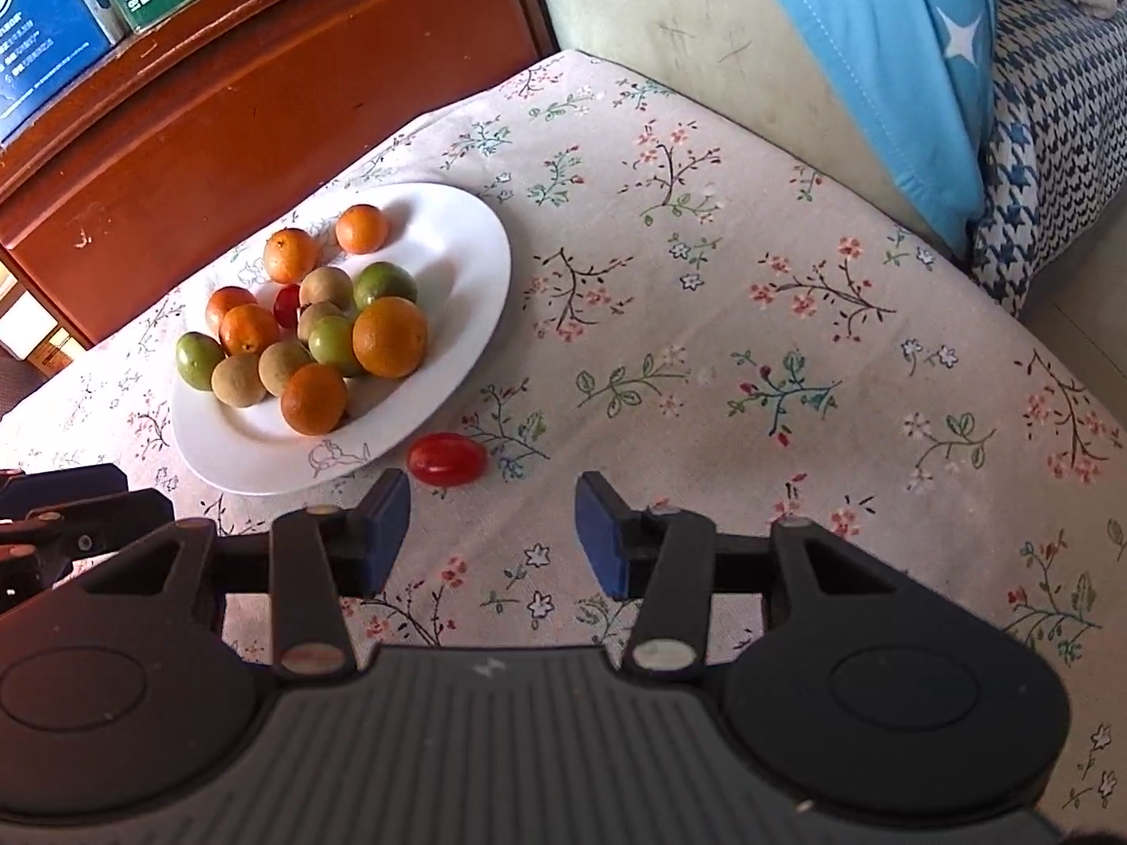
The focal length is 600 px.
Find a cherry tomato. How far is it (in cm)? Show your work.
Location: (446, 458)
Opposite edges: (406, 461), (488, 461)
Size in pixels = 488 - 406 = 82 px
Actual size: about 3.1 cm
Distance = focal length * actual size / size in pixels = 600 * 3.1 / 82 = 22.7 cm
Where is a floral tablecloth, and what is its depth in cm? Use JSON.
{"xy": [776, 319], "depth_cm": 21.2}
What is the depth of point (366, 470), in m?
0.239
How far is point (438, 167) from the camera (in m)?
0.363
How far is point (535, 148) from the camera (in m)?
0.342
